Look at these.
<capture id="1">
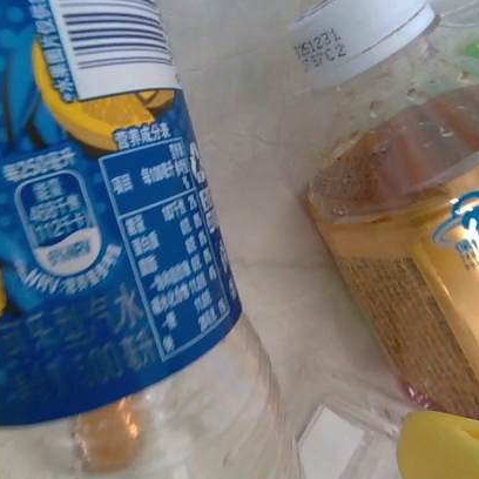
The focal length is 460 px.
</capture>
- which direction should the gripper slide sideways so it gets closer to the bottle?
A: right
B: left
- B
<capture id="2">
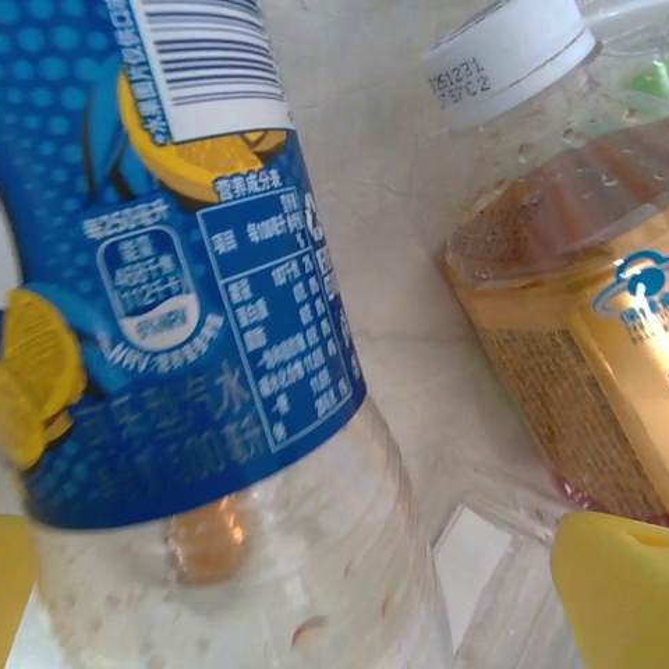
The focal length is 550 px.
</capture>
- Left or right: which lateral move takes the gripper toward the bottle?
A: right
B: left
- B
